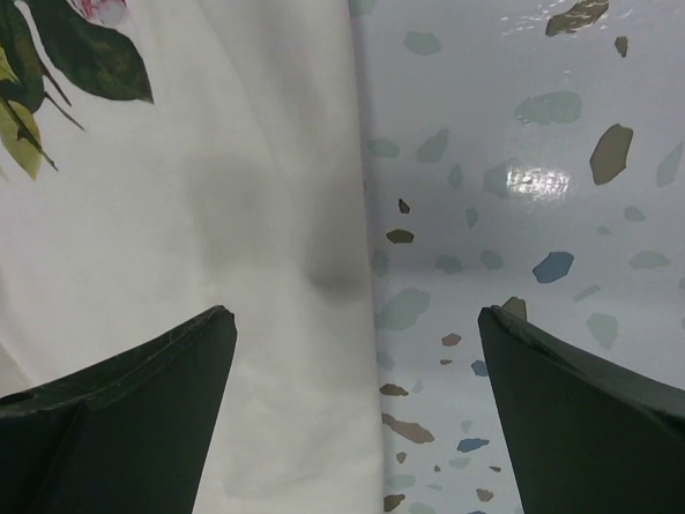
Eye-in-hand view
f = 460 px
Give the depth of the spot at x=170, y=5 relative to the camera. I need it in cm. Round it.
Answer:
Estimated at 15 centimeters.
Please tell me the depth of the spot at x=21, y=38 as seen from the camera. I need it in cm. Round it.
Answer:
Estimated at 16 centimeters.
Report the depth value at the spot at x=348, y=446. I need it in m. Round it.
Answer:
It's 0.23 meters away.
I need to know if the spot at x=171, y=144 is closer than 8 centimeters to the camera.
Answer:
nope
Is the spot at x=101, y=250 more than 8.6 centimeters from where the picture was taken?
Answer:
yep
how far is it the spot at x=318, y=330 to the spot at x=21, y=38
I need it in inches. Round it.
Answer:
That's roughly 6 inches.
